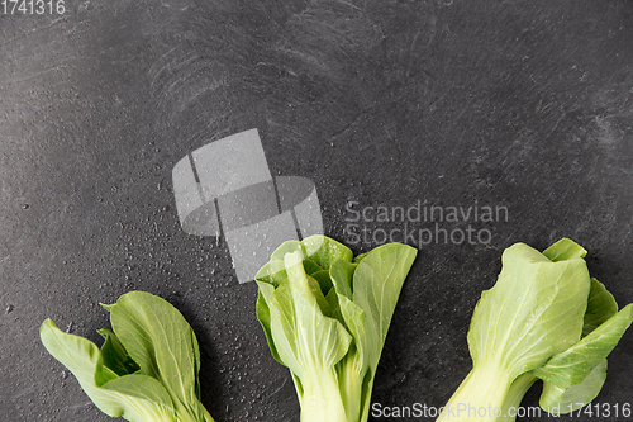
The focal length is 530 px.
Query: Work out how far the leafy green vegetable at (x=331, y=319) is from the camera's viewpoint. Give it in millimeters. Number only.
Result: 369
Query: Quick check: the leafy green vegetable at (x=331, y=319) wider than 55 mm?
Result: yes
